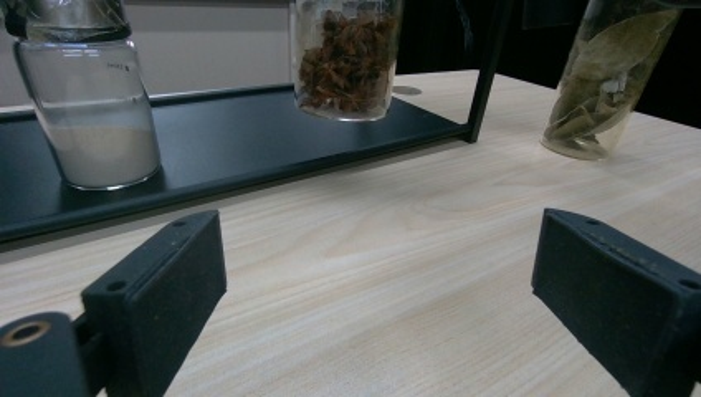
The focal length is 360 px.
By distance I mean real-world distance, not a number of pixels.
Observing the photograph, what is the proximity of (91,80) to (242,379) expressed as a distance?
175 mm

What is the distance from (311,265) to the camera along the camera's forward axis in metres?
0.190

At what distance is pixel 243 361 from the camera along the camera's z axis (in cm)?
14.1

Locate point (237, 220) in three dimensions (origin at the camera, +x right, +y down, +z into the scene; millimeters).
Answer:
(-69, 14, 220)

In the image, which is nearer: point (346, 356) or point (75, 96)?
point (346, 356)

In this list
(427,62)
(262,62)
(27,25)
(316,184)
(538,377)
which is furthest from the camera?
(262,62)

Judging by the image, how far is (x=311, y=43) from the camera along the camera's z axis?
0.209 meters

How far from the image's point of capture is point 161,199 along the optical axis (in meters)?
0.213

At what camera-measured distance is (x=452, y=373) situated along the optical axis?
14.2 centimetres

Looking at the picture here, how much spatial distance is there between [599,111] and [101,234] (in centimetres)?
39.1

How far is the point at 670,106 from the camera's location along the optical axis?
2.562ft

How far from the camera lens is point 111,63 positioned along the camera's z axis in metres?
0.196

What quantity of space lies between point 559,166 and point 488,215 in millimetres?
127

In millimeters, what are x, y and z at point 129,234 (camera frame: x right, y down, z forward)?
(-125, 20, 202)

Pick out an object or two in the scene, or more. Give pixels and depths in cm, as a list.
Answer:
- pale powder (103, 153): 21.2 cm

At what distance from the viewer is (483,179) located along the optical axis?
0.288 metres

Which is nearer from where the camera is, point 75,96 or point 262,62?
point 75,96

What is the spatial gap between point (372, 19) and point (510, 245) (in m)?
0.154
